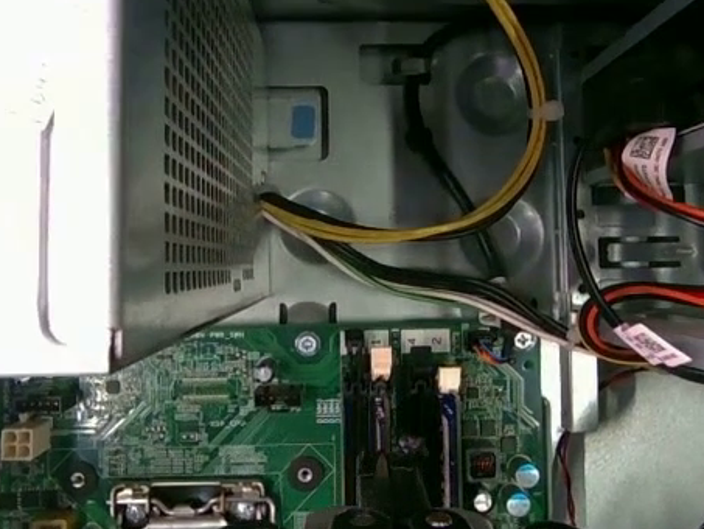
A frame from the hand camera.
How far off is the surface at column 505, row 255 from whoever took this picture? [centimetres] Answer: Depth: 22.1 centimeters.
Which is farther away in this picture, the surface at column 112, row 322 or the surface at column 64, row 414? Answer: The surface at column 64, row 414 sits farther back.
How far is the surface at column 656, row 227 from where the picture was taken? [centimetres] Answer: Depth: 21.6 centimeters.
